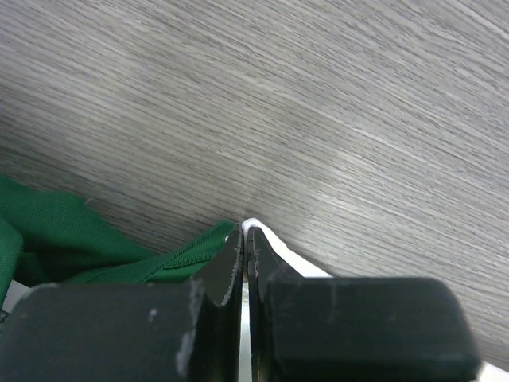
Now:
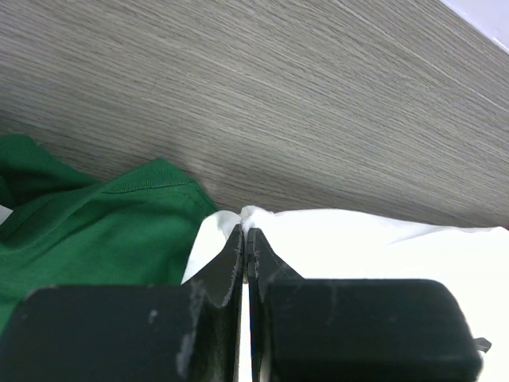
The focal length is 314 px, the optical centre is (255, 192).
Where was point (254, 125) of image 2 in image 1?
[356, 193]
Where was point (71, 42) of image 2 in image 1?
[140, 80]
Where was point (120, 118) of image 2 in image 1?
[187, 175]
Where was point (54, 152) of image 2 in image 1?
[105, 210]
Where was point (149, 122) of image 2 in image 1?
[222, 181]
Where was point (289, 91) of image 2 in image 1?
[411, 152]
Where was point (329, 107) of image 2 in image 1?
[465, 175]
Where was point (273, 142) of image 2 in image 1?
[380, 216]
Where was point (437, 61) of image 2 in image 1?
out of view
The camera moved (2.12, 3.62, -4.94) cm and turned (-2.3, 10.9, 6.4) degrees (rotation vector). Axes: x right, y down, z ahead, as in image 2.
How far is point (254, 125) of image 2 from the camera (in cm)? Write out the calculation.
Match in image 1: (356, 193)
Lens distortion: small
Without the rotation = (356, 193) rotated by (2.3, -10.9, -6.4) degrees = (292, 173)
Disparity in y = 173 - 125 = 48 px
Pixels from centre = 173 - 192 = -19 px
Depth = (focal length · move down - pixels from centre · move ahead) / disparity = (314 · 3.62 - (-19) · (-4.94)) / 48 = (1136.68 - 93.86) / 48 = 1042.82 / 48 = 21.7 cm
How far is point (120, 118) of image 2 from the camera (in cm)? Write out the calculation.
Match in image 1: (187, 175)
Lens distortion: small
Without the rotation = (187, 175) rotated by (2.3, -10.9, -6.4) degrees = (118, 173)
Disparity in y = 173 - 118 = 55 px
Pixels from centre = 173 - 192 = -19 px
Depth = (focal length · move down - pixels from centre · move ahead) / disparity = (314 · 3.62 - (-19) · (-4.94)) / 55 = (1136.68 - 93.86) / 55 = 1042.82 / 55 = 19.0 cm
